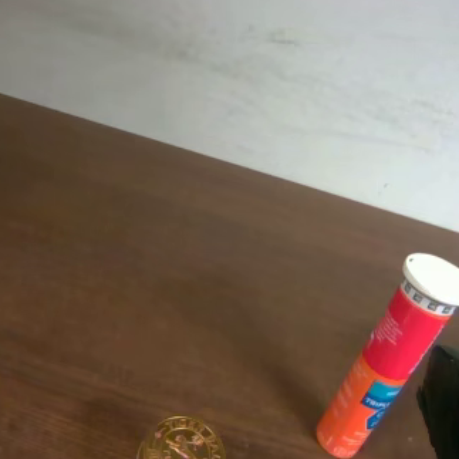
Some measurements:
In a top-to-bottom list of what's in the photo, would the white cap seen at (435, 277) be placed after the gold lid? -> no
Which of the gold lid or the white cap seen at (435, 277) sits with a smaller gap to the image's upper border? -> the white cap
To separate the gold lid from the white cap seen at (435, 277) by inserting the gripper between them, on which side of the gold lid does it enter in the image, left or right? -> right
